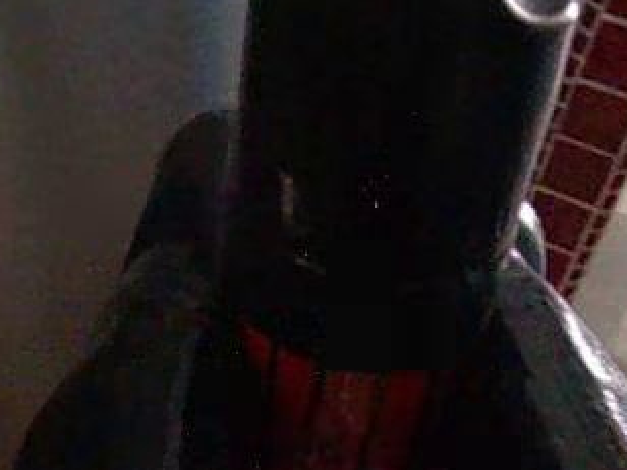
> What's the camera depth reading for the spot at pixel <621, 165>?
about 586 mm
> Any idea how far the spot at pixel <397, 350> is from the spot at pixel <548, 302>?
about 17 mm
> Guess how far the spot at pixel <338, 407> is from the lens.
about 73 mm
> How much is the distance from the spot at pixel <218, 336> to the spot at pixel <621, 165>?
about 565 mm
